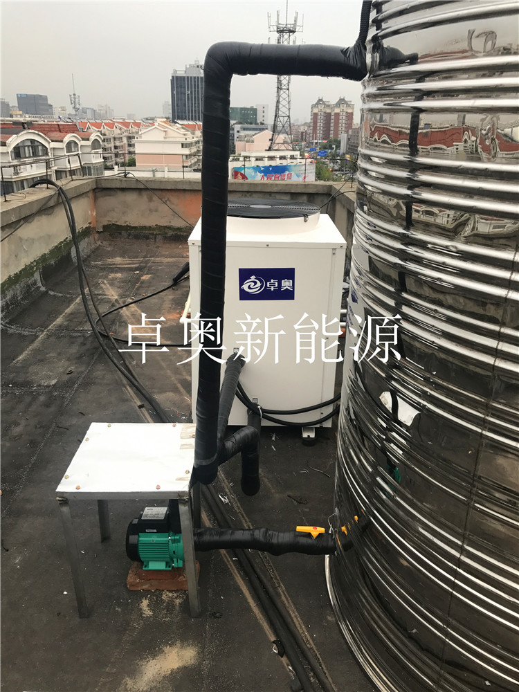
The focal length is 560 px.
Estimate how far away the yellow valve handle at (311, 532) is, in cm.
198.8
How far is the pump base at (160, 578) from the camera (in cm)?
199.5
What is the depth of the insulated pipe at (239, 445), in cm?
204.6
